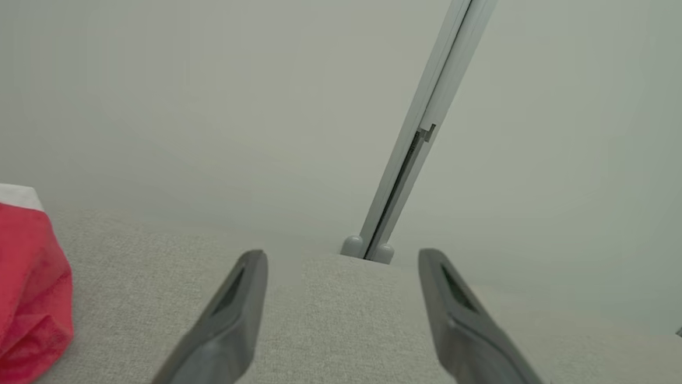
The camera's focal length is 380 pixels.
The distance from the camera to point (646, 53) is 70.3 centimetres.
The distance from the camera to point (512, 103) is 72.1 centimetres.
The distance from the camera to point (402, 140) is 73.6 centimetres.
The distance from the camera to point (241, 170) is 72.2 centimetres.
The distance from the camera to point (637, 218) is 85.2 centimetres.
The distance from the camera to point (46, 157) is 67.5 centimetres.
